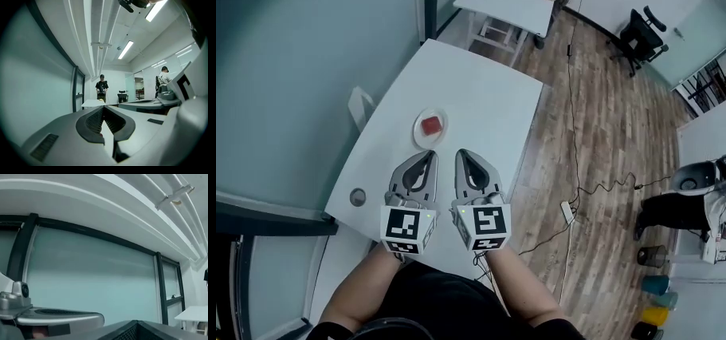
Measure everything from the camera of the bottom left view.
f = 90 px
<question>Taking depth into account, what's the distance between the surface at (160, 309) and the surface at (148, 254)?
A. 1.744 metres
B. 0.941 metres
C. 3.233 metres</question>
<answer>B.</answer>
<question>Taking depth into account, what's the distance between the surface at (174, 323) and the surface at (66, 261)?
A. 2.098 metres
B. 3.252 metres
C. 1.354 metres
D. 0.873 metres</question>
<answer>A.</answer>
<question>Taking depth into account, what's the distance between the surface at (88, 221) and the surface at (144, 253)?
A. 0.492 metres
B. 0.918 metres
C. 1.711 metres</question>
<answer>B.</answer>
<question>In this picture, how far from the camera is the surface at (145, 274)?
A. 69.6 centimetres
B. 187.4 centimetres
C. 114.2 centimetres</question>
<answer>C.</answer>
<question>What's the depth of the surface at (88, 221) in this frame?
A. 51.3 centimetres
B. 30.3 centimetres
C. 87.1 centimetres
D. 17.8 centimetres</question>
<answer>C.</answer>
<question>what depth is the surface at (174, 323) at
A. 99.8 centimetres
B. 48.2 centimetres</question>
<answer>A.</answer>
